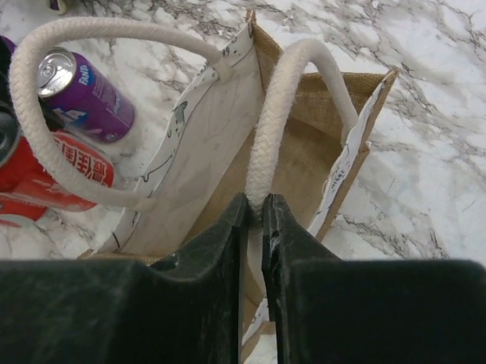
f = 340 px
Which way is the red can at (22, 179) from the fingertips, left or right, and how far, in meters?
left 0.172 meters
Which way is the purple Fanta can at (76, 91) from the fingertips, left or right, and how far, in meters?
left 0.173 meters
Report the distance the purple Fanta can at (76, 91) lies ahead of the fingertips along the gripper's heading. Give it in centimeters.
approximately 16.9 centimeters
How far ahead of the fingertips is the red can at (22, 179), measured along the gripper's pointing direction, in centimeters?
approximately 6.3 centimeters
